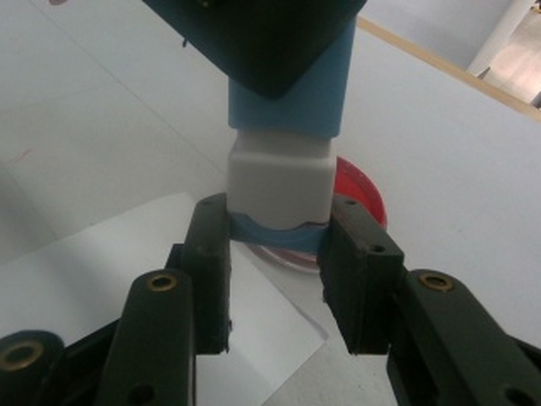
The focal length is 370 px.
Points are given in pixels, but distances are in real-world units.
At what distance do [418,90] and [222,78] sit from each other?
0.19 meters

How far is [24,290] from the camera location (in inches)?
5.36

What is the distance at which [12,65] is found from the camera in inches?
8.91

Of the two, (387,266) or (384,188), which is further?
(384,188)

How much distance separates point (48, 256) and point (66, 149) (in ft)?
0.23

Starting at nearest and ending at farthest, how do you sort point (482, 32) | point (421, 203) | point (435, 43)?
1. point (421, 203)
2. point (482, 32)
3. point (435, 43)

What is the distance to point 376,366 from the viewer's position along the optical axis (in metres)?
0.15

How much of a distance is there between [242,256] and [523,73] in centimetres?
267.3

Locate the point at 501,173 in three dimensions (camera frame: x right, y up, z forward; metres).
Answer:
(0.170, 0.022, 0.284)

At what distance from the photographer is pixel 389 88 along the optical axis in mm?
336

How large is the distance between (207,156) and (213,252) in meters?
0.15

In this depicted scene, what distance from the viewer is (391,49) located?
40.2 centimetres

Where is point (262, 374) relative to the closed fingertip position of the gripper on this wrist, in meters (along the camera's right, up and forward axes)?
(-0.003, -0.057, 0.027)

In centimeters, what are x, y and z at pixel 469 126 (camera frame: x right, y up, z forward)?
(16.8, 6.5, 32.4)

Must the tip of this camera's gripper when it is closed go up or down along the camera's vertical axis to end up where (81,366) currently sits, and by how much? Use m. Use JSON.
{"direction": "down", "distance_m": 0.020}

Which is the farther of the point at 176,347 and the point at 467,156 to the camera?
the point at 467,156

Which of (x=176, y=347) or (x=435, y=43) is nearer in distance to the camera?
(x=176, y=347)

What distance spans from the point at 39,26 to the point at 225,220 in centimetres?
27.7

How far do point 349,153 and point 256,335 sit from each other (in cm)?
14.8

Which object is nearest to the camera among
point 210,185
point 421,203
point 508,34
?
point 210,185

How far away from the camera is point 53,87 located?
0.727 ft

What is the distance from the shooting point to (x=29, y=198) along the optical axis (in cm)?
16.4

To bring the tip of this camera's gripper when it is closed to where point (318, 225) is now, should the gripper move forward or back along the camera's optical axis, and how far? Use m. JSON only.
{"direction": "back", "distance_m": 0.021}

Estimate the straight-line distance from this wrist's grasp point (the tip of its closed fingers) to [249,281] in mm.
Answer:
60

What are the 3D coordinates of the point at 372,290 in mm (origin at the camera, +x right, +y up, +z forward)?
(20, -17, 75)

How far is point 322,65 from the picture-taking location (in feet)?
0.24

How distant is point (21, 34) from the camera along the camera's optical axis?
250 millimetres
